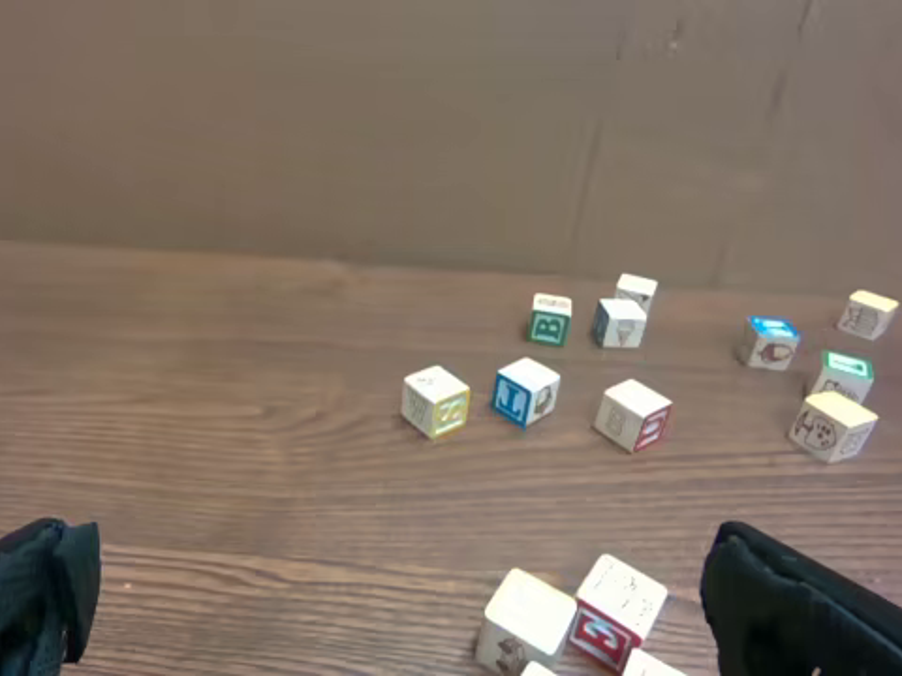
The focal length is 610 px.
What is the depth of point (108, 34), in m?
0.559
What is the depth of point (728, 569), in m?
0.087
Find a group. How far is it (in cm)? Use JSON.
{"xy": [574, 611], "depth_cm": 24.5}
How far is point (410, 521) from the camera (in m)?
0.323
